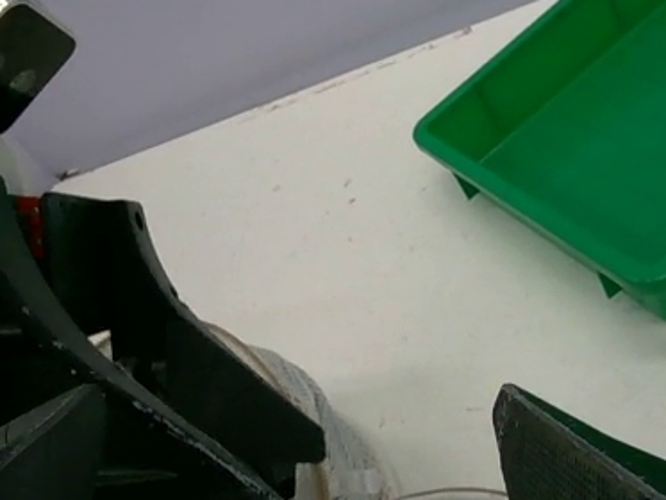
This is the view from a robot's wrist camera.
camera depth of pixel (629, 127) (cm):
51.1
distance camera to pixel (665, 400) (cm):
37.3
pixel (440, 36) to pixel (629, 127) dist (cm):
30.2
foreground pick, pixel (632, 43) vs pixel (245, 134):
pixel (632, 43)
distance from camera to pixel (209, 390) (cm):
24.8
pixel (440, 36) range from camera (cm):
76.2
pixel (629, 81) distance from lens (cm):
54.1
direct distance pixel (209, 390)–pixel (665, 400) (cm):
25.4
